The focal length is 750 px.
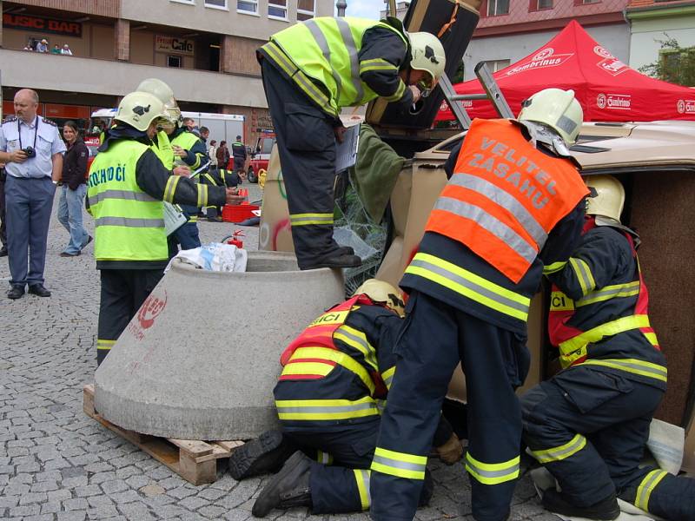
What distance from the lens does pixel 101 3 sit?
99.9ft

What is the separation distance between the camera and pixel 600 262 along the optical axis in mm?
2986

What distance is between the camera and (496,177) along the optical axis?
2701 mm

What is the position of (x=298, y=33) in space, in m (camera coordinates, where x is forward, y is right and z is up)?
(4.00, -0.26, 1.22)

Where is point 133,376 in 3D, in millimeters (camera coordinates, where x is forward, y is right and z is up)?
(3381, -972, -526)

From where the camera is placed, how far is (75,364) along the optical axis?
4859 mm

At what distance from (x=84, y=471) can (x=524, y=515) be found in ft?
6.15

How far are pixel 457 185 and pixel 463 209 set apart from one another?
12 cm

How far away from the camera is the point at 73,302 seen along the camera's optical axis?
660 cm

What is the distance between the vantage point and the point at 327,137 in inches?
154

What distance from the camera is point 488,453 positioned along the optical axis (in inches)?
109

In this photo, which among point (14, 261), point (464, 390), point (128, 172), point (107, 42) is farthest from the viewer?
point (107, 42)

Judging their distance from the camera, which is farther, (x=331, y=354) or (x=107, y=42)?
(x=107, y=42)

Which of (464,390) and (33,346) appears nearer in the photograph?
(464,390)

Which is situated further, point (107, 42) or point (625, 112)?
point (107, 42)

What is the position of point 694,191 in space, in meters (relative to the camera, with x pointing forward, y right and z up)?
(3.28, 1.53, 0.30)

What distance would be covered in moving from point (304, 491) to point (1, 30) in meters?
30.4

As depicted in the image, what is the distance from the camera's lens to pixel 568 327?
3141 mm

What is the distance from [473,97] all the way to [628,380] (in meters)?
2.10

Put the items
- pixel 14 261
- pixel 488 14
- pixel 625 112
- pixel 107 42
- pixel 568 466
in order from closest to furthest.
pixel 568 466 → pixel 14 261 → pixel 625 112 → pixel 488 14 → pixel 107 42

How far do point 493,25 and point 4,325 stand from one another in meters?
24.2

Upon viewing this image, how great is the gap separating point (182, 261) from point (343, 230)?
4.26 ft

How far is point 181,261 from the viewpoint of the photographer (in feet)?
12.3
